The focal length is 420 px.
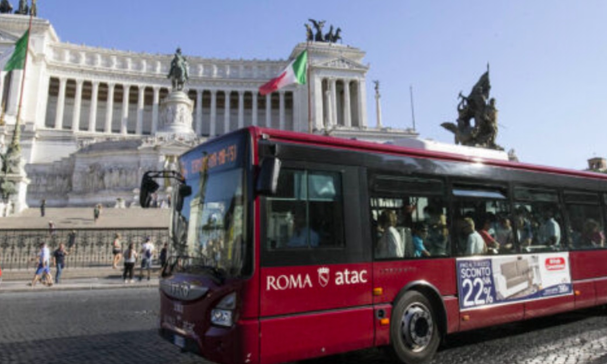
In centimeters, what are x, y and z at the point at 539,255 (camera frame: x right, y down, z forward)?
(386, 120, 671)

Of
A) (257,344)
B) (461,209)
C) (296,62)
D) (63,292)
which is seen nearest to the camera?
(257,344)

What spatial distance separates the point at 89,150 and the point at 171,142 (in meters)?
10.0

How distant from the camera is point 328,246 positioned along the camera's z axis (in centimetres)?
478

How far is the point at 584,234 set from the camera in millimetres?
7605

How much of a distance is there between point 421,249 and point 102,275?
16.4 meters

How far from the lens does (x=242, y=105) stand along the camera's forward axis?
74143 millimetres

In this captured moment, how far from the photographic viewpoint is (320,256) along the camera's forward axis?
468cm

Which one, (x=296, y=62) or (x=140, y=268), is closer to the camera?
(x=140, y=268)

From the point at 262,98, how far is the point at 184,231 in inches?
2918

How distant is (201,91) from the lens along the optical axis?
7308 cm

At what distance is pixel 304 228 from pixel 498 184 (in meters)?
3.68

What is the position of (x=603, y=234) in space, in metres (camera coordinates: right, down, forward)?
(5.87, 1.03, 7.97)

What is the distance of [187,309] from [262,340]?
3.20 ft

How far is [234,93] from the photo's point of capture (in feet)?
251

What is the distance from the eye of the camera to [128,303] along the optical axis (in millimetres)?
11324

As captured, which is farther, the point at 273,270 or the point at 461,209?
the point at 461,209

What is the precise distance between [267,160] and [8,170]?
3515 cm

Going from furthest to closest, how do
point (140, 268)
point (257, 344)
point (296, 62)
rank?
point (296, 62) → point (140, 268) → point (257, 344)

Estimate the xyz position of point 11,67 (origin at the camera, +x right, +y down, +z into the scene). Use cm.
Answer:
(-1885, -740, 2811)

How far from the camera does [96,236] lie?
21.5 m

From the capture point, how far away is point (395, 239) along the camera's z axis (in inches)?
210
